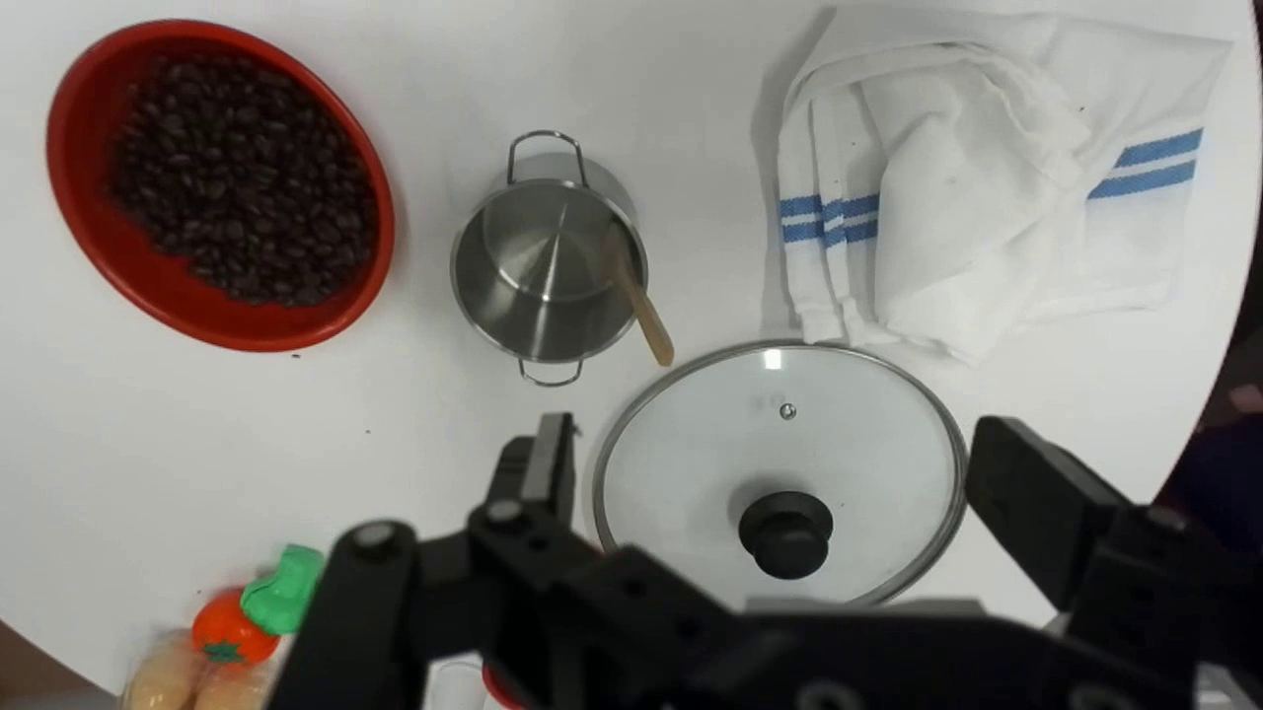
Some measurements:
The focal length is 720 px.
How wide does the hand have to open to take the silver pot near (541, 302)?

10.8 cm.

